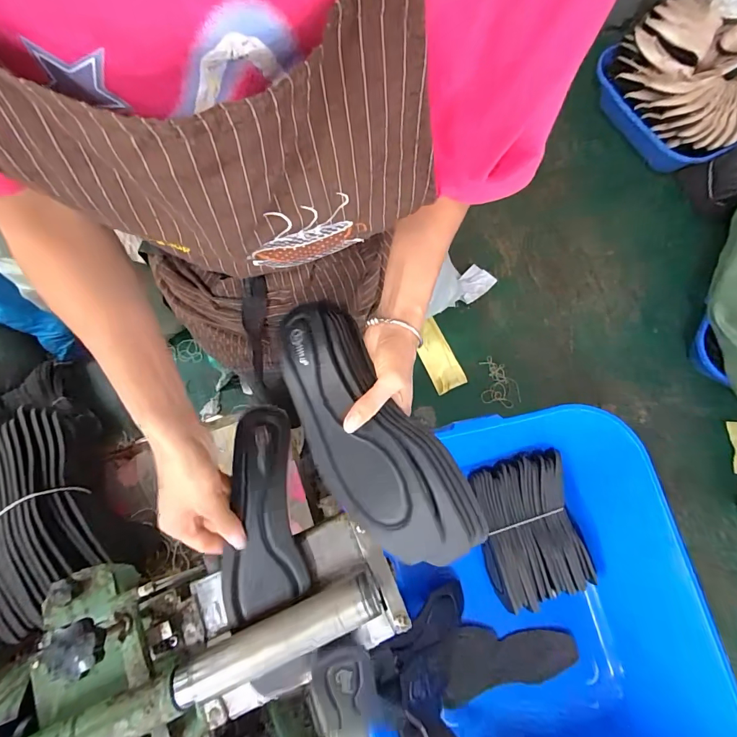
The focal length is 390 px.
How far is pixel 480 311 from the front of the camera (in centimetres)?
143.9

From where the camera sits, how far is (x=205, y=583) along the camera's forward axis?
0.384 meters

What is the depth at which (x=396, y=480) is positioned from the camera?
321 mm

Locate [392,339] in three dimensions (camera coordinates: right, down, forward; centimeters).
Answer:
(2.1, -2.5, 34.1)

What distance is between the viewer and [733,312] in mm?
1100

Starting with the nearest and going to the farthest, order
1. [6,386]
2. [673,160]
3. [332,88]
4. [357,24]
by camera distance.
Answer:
[357,24]
[332,88]
[6,386]
[673,160]

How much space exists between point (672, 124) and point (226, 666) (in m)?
1.960

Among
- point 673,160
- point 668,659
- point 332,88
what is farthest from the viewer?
point 673,160

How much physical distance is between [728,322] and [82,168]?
1496 mm

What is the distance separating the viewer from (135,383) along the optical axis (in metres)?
0.319

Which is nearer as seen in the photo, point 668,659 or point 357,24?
point 357,24

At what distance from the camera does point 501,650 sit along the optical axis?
27.37 inches

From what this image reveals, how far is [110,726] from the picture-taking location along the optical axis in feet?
1.012

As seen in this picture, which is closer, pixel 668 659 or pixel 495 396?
pixel 668 659

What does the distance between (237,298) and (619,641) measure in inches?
32.50

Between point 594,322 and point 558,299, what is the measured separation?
0.501 feet

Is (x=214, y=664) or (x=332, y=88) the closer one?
(x=332, y=88)

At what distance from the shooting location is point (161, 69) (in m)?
0.169

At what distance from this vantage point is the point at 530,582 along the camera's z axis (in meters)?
0.655

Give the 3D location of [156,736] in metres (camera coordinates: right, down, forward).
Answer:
(-0.174, 0.303, 0.321)

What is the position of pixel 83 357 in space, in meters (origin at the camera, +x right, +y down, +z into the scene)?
(-0.978, -0.039, 1.338)

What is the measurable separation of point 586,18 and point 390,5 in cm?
8.9

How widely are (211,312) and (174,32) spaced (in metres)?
0.300
